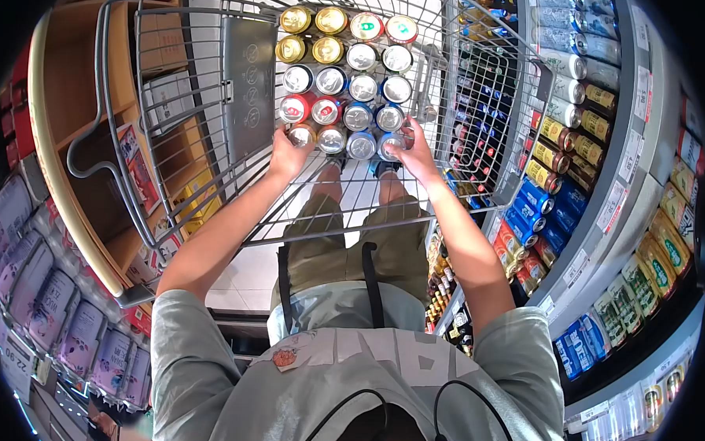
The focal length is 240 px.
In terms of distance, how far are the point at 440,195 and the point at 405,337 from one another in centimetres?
25.3

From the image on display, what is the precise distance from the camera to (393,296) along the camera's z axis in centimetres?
51.4

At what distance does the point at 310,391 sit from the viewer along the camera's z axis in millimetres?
165

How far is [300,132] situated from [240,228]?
0.297m

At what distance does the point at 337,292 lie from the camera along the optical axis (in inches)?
20.46

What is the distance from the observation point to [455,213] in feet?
1.267

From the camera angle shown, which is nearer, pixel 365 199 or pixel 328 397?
pixel 328 397

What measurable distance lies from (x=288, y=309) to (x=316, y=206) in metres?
0.352

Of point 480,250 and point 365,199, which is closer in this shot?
point 480,250

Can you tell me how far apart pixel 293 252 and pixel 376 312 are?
0.262 meters

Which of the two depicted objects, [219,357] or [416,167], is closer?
[219,357]

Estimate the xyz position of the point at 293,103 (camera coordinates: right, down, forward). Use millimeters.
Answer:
(-116, -236, 435)

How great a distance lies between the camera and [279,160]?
1.305 ft

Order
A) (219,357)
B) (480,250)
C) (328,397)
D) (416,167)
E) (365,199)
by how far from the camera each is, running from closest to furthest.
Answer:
(328,397), (219,357), (480,250), (416,167), (365,199)

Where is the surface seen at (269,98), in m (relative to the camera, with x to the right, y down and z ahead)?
(-0.162, -0.245, 0.417)

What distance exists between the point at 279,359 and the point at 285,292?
1.041 feet

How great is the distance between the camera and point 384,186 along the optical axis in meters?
0.977

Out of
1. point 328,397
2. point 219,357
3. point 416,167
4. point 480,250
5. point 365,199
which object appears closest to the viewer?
point 328,397

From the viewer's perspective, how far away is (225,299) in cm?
185.1

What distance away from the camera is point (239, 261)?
5.588 ft

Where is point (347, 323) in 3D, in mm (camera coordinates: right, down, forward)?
(-10, 209, 462)

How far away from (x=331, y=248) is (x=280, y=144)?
300 millimetres

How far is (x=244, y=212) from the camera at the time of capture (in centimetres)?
32.7
